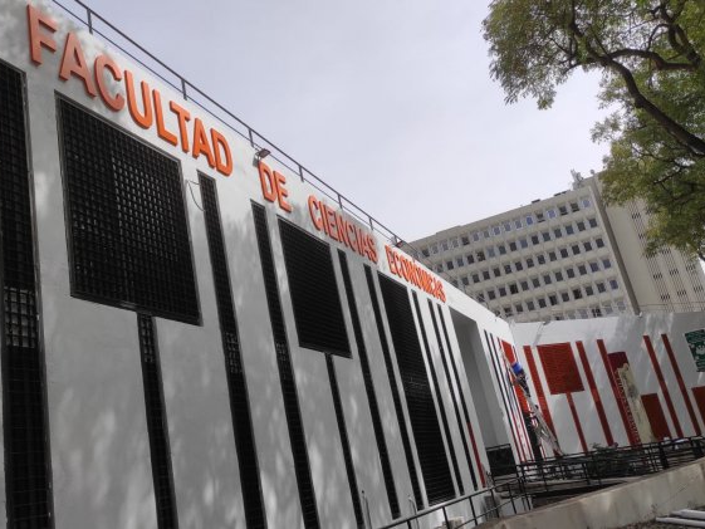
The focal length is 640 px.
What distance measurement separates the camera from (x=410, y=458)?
56.3 feet

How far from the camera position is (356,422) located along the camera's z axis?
1501 cm

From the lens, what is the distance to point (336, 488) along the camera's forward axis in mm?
13058

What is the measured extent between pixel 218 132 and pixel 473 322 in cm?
1902

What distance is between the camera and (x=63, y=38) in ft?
32.3

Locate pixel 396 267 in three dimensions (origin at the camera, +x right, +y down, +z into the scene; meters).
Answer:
(1.50, 0.09, 22.12)

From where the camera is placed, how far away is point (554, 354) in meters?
36.4

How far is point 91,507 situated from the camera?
766 cm

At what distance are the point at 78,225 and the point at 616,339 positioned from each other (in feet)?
116

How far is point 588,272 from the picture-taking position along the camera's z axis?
74332 mm

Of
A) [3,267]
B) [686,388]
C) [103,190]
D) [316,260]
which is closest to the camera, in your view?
[3,267]

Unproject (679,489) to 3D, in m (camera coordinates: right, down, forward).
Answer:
(6.48, 4.48, 13.08)

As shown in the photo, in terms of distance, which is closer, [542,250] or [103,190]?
[103,190]

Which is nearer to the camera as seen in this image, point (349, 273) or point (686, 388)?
point (349, 273)

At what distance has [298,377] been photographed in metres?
13.2

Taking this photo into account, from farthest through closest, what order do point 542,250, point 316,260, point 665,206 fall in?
point 542,250
point 665,206
point 316,260

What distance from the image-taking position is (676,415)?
3750cm

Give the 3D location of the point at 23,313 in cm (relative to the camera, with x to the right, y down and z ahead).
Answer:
(-411, 61, 772)

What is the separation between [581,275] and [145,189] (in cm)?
7055

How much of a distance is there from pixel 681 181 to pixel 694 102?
4967 mm

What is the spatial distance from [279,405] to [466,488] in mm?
10751

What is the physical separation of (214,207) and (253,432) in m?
4.44

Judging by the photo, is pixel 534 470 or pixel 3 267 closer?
pixel 3 267
